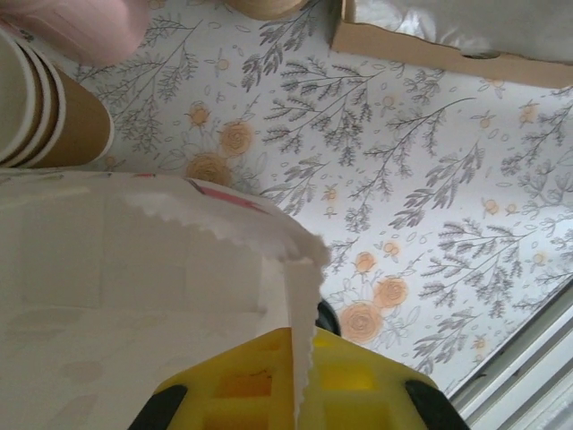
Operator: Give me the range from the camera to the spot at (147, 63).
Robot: Roughly 303mm from the viewpoint.
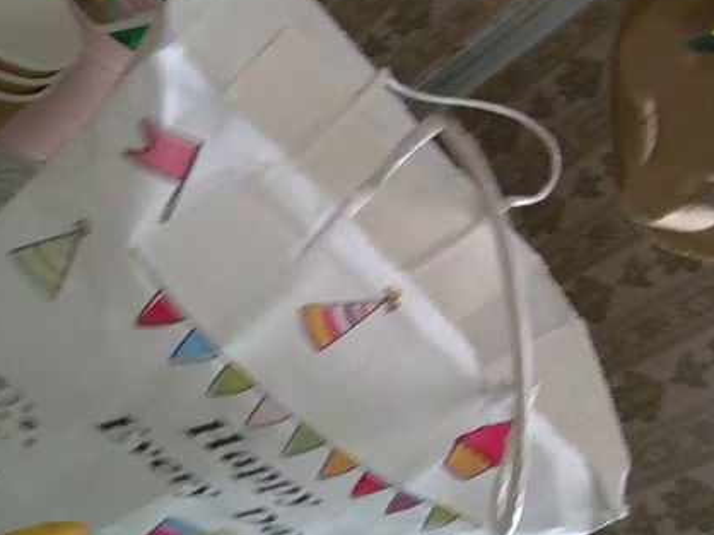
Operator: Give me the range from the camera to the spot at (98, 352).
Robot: Roughly 191mm from the viewpoint.
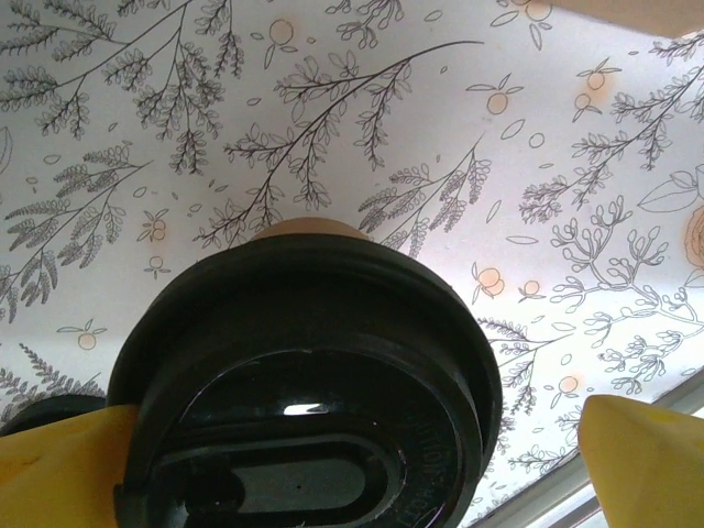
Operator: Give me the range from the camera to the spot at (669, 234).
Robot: Roughly 188mm from the viewpoint.
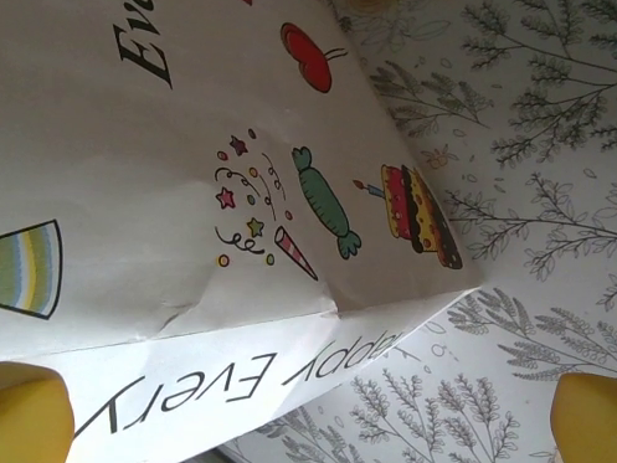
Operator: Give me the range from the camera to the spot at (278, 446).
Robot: Roughly 303mm from the viewpoint.
